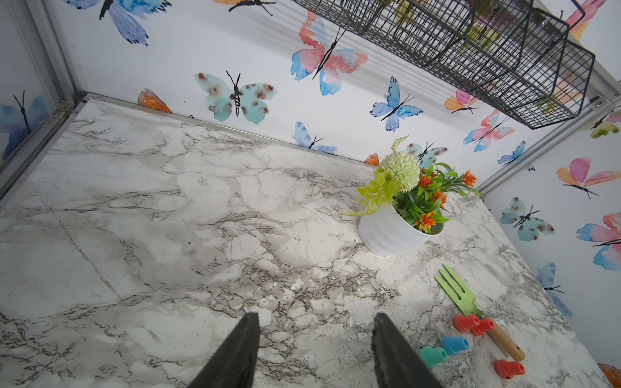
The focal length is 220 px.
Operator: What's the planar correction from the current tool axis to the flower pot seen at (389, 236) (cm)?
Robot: Right 13.0 cm; down 13.7 cm
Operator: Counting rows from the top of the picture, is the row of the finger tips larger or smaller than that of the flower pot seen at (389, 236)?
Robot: Larger
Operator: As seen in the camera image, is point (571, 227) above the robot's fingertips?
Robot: Yes
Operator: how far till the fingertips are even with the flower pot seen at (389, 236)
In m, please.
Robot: Around 0.244 m
